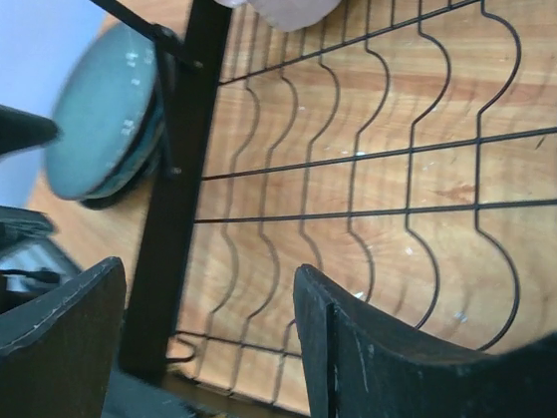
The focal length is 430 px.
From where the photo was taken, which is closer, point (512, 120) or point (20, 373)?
point (20, 373)

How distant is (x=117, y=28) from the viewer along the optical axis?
18.72 inches

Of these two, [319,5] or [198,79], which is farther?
[198,79]

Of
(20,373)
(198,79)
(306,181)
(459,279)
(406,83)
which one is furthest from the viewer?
(198,79)

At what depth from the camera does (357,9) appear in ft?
1.137

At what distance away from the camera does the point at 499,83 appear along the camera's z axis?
267mm

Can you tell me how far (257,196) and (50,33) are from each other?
0.506 m

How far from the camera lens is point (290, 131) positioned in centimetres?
35.2

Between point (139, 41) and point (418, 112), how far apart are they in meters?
0.311

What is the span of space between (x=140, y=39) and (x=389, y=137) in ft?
0.967

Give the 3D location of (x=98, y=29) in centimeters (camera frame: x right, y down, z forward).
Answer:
(-28.6, -28.5, 65.0)

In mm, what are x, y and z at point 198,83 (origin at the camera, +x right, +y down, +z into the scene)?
(-68, -106, 357)

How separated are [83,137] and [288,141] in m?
0.271

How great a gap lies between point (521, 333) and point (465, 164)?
0.319 feet

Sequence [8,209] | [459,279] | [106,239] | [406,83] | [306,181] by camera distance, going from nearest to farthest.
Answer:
[8,209], [459,279], [406,83], [306,181], [106,239]

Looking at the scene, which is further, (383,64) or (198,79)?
(198,79)

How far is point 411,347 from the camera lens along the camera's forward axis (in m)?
0.076

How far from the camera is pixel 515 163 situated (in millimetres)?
250

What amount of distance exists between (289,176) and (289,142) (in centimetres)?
2.9

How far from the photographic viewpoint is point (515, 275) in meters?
0.234

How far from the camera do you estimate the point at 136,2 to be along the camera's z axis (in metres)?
0.587

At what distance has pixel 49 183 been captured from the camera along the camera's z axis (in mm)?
460

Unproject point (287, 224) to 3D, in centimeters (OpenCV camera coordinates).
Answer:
(0.6, 1.2, 32.7)
